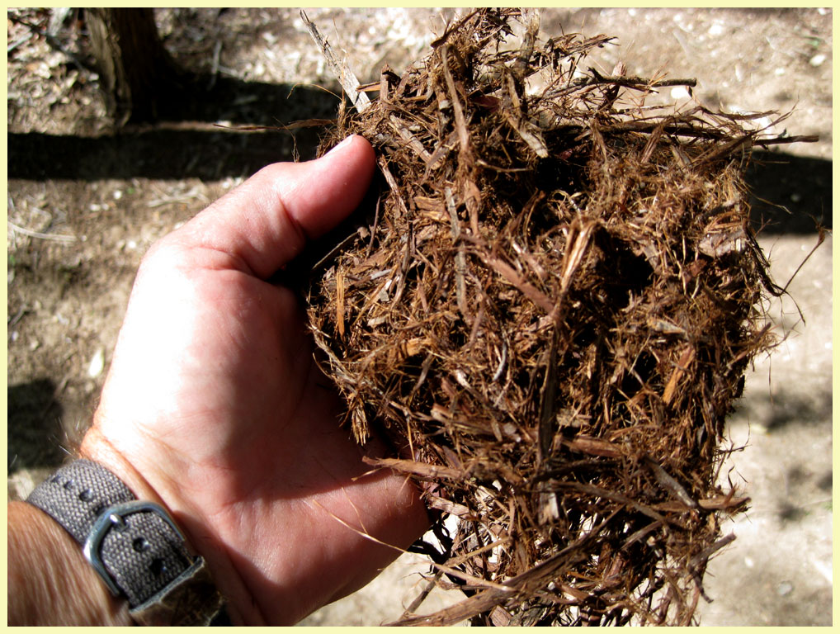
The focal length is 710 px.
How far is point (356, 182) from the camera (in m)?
0.209
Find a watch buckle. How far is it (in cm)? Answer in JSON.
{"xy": [115, 521], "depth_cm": 18.7}
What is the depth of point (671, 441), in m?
0.189
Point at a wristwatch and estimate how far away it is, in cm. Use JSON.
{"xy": [130, 546], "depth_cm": 18.6}
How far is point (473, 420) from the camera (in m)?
0.189
